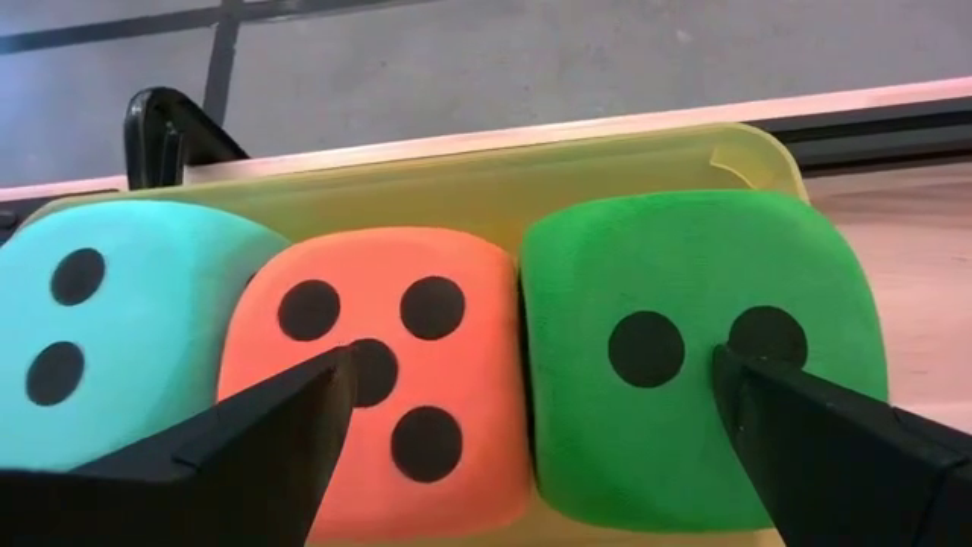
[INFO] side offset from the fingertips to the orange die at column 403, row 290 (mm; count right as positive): -32
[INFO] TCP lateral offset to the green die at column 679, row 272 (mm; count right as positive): +32
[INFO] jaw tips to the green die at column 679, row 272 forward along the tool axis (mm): 7
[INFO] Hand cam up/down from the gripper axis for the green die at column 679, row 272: up
